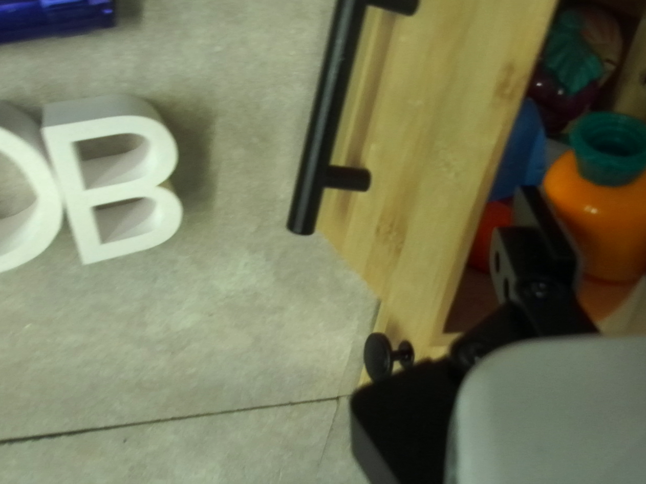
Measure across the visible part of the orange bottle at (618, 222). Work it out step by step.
Physical size ~ 4.8 cm
Edge pixels: (586, 115), (637, 281)
Size in the image = sqrt((637 - 586)**2 + (281 - 115)**2) = 174 px
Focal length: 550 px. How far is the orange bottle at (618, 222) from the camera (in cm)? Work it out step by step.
Depth = focal length * physical size / size in the image = 550 * 4.8 / 174 = 15.2 cm
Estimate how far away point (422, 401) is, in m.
0.099
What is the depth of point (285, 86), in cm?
29.6
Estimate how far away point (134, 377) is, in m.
0.322
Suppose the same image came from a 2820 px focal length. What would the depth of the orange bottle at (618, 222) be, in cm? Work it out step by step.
Depth = focal length * physical size / size in the image = 2820 * 4.8 / 174 = 77.8 cm
